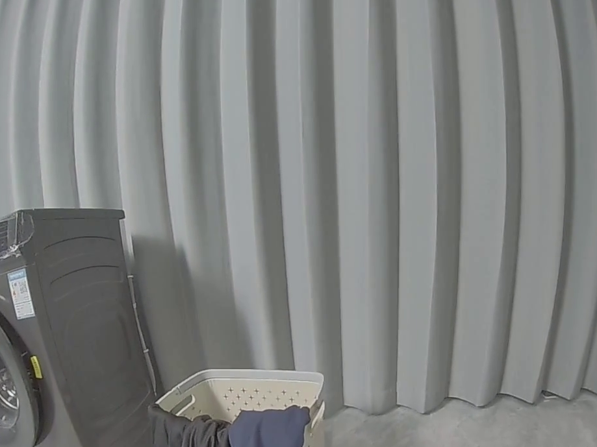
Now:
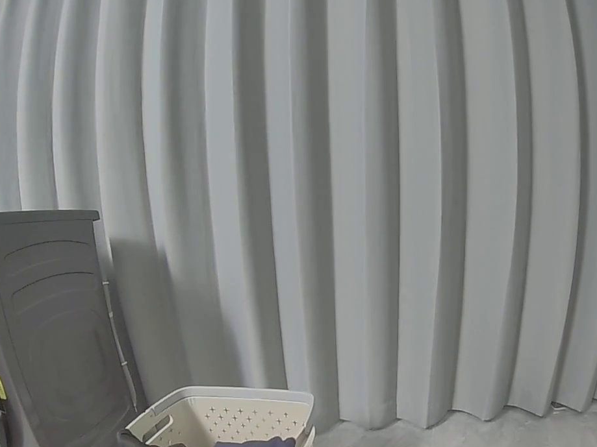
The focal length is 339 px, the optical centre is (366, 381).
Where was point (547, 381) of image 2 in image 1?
[537, 371]
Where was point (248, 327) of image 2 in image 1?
[261, 318]
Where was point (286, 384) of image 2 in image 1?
[296, 369]
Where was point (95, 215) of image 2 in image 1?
[120, 213]
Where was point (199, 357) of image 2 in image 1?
[214, 346]
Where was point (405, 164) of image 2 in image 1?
[404, 170]
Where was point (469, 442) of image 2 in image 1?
[464, 426]
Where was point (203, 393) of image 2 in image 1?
[221, 375]
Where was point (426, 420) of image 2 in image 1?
[424, 406]
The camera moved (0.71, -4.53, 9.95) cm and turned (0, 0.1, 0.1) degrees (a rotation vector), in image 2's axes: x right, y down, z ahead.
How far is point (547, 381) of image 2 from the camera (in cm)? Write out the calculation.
Same point in image 1: (537, 371)
Lens distortion: too large to triangulate
Depth ≈ 117.2 cm
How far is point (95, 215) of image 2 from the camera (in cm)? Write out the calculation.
Same point in image 1: (120, 213)
Lens distortion: too large to triangulate
Depth ≈ 72.6 cm
